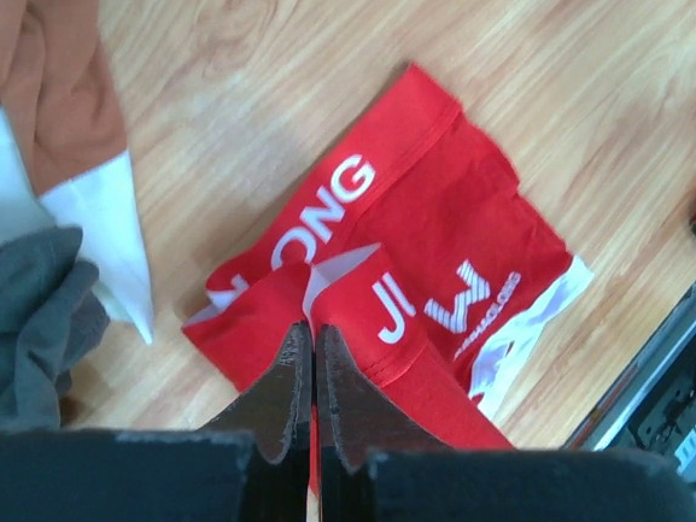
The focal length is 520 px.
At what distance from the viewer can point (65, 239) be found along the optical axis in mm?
164

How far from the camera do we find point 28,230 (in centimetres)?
19.2

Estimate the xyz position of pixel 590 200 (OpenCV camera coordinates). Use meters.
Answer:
(0.157, -0.039, 0.348)

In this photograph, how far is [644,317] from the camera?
40.8 centimetres

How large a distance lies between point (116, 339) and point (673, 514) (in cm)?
22.9

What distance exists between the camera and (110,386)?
229 millimetres

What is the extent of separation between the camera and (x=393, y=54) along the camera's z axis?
257mm

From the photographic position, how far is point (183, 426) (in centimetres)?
25.0

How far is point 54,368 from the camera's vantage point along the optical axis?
16.6cm

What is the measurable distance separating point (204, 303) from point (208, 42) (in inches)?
4.47

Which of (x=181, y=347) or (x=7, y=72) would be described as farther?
(x=181, y=347)

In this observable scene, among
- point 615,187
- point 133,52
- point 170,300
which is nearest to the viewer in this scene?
point 133,52

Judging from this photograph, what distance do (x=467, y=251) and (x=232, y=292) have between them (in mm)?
136

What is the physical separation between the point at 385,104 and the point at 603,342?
257 millimetres

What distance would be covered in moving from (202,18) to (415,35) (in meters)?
0.105

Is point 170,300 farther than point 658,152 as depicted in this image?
No

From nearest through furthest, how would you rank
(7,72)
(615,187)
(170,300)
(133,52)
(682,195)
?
(7,72)
(133,52)
(170,300)
(615,187)
(682,195)

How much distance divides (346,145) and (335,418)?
0.187 m

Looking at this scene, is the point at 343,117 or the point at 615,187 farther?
the point at 615,187

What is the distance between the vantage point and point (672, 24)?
0.344 meters

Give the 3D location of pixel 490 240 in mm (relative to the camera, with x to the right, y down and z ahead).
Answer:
(80, -12, 302)

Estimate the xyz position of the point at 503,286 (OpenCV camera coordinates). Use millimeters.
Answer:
(90, 15, 310)

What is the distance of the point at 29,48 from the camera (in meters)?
0.172
